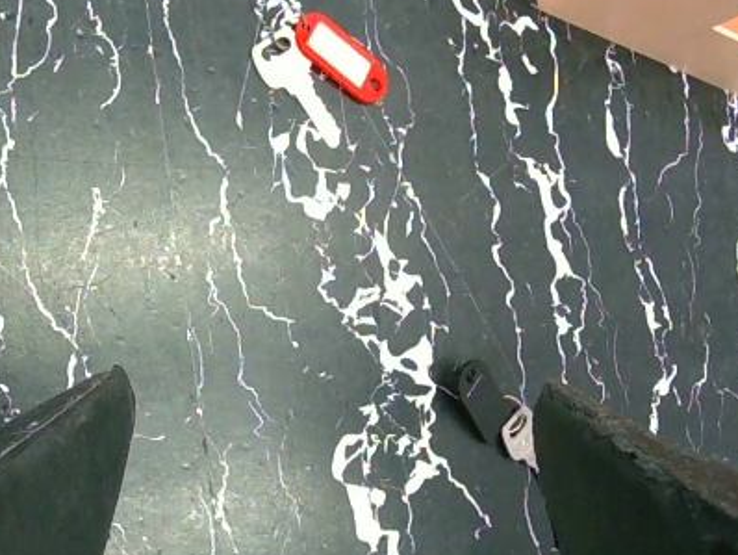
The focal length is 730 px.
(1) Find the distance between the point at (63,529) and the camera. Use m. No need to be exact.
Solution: 0.11m
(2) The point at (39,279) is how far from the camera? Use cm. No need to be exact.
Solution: 25cm
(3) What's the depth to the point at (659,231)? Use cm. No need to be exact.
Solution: 41cm
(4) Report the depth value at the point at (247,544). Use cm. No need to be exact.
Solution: 28cm
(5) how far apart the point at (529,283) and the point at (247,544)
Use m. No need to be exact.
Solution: 0.18m
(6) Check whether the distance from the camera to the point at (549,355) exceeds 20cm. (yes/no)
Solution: yes
